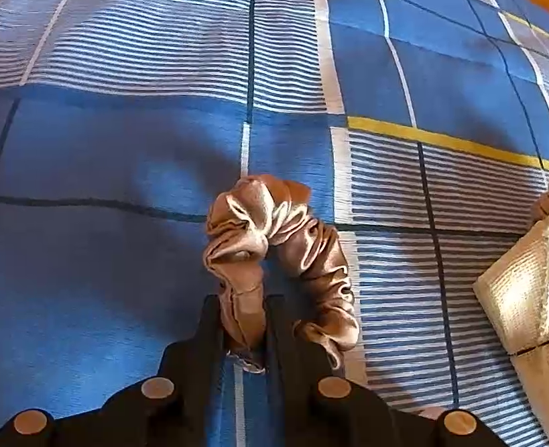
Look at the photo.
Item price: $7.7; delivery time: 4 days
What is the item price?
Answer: $7.7
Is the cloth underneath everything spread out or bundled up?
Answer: The cloth is spread out.
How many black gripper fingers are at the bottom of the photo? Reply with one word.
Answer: Two
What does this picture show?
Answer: A black gripper reaches down to a shiny, gathered fabric loop on a blue checked cloth, with part of a pale object at the right edge.
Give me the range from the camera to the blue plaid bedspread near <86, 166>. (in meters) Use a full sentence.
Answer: As far as I can tell, the blue plaid bedspread near <86, 166> is 0.134 m from the camera.
